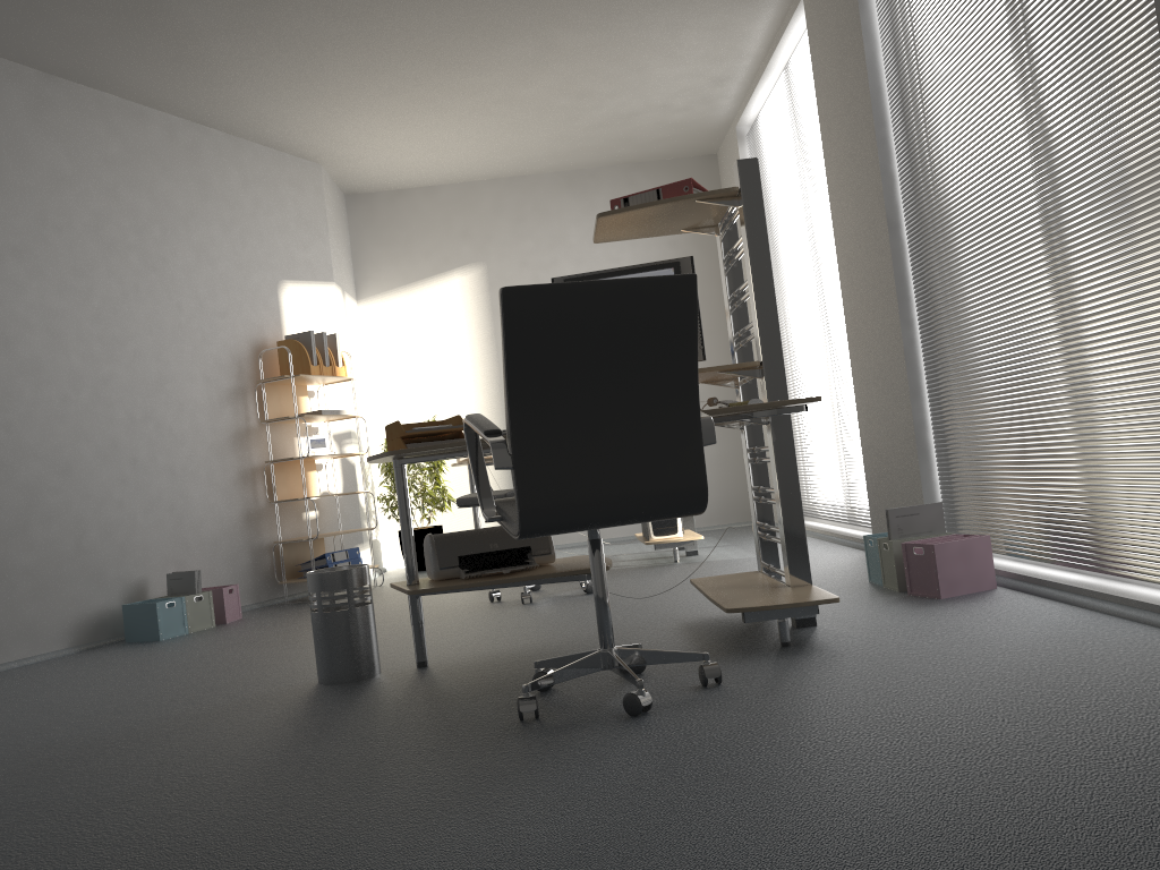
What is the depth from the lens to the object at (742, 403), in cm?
319.9
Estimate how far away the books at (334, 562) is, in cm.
636.9
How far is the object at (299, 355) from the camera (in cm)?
637.2
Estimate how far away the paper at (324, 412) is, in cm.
649.9
